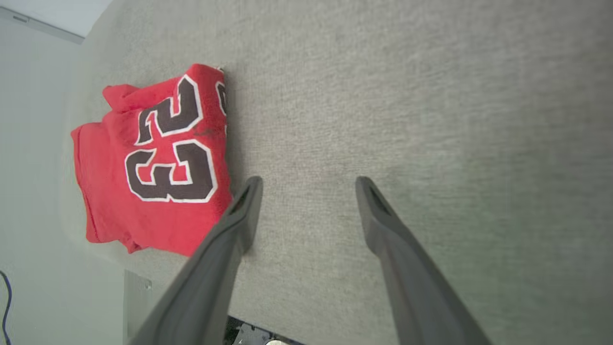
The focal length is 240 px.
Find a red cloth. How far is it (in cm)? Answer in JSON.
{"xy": [156, 190], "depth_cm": 17.6}
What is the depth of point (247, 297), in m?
0.184
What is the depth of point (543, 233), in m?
0.092
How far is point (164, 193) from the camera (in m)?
0.173
